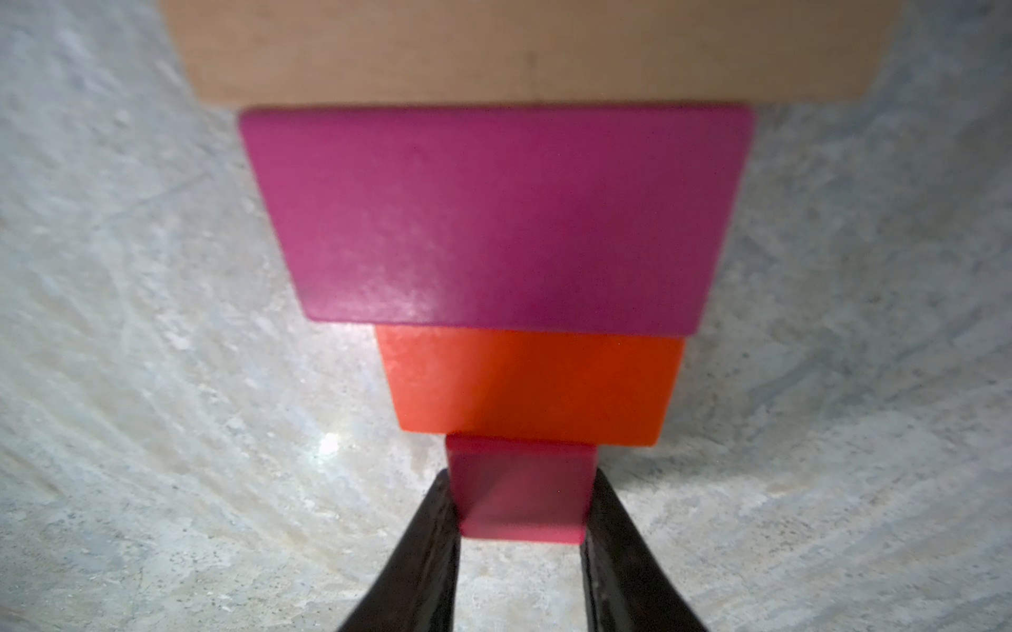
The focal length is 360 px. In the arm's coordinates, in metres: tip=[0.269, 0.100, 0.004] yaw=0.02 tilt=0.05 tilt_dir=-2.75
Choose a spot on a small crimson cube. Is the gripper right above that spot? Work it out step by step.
Small crimson cube: pixel (523, 503)
Where the gripper would land: (516, 515)
Gap right in the image ≈ 0.002 m
Gap up in the image ≈ 0.015 m
Image right, in the arm's axes = (cos(yaw), sin(yaw)) = (cos(0.02), sin(0.02)) = (1.000, 0.020)
Image up, in the arm's axes = (-sin(yaw), cos(yaw)) = (-0.020, 1.000)
Move = gap right * image right + gap up * image up = 0.002 * (1.000, 0.020) + 0.015 * (-0.020, 1.000) = (0.002, 0.015) m
New position = tip + move = (0.269, 0.100) + (0.002, 0.015) = (0.271, 0.115) m
Distance to move = sqrt(0.002^2 + 0.015^2) = 0.015 m
Lined up (within 0.02 m)? 0.015 < 0.02, so yes
